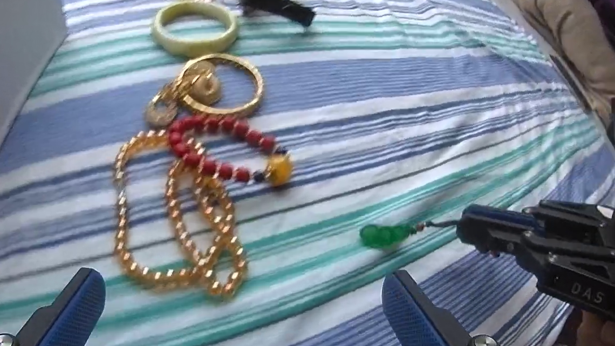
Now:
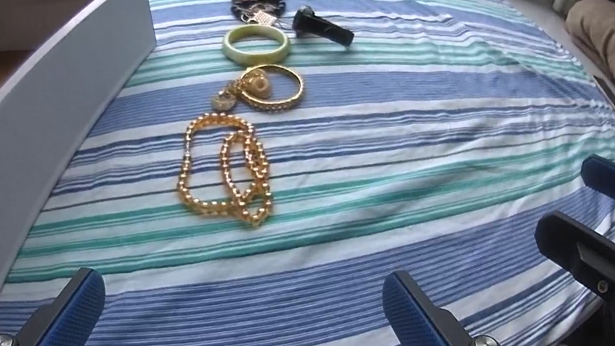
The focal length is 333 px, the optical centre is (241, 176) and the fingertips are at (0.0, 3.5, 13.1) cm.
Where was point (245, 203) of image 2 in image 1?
[211, 271]
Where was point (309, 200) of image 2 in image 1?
[291, 250]
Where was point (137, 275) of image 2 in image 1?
out of view
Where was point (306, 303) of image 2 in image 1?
out of view
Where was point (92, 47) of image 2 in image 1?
out of view
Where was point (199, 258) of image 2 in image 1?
out of view
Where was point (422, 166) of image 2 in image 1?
[413, 185]
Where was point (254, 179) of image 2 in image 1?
[216, 230]
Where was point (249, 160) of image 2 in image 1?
[201, 198]
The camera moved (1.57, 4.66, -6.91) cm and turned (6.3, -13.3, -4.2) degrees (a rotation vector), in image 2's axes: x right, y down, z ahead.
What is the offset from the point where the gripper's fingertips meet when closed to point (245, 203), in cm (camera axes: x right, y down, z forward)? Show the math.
In image 1: (211, 271)
Lens distortion: small
Without the rotation = (211, 271) rotated by (-6.3, 13.3, 4.2) degrees = (280, 313)
Disparity in y = 313 - 203 = 110 px
Pixels from centre = 313 - 176 = 137 px
Depth = (focal length × move down - pixels from centre × move ahead) / disparity = (333 × 4.66 - 137 × (-6.91)) / 110 = (1551.78 - (-946.67)) / 110 = 2498.45 / 110 = 22.7 cm
Right of the camera = (x - centre x) × depth / focal length = (245 - 241) × 22.7 / 333 = 0.3 cm
Down from the camera = (y - centre y) × depth / focal length = (203 - 176) × 22.7 / 333 = 1.8 cm
From the fingertips = (right, down, depth) - fingertips = (0.3, 1.8, 22.7) - (0.0, 3.5, 13.1) = (0.3, -1.7, 9.6) cm
Would closing now pinch that exact spot? no
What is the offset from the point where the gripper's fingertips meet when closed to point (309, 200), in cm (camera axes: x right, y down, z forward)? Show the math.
In image 1: (291, 250)
Lens distortion: small
Without the rotation = (291, 250) rotated by (-6.3, 13.3, 4.2) degrees = (370, 303)
Disparity in y = 303 - 200 = 103 px
Pixels from centre = 303 - 176 = 127 px
Depth = (focal length × move down - pixels from centre × move ahead) / disparity = (333 × 4.66 - 127 × (-6.91)) / 103 = (1551.78 - (-877.57)) / 103 = 2429.35 / 103 = 23.6 cm
Right of the camera = (x - centre x) × depth / focal length = (309 - 241) × 23.6 / 333 = 4.8 cm
Down from the camera = (y - centre y) × depth / focal length = (200 - 176) × 23.6 / 333 = 1.7 cm
From the fingertips = (right, down, depth) - fingertips = (4.8, 1.7, 23.6) - (0.0, 3.5, 13.1) = (4.8, -1.8, 10.5) cm
Would closing now pinch that exact spot? no
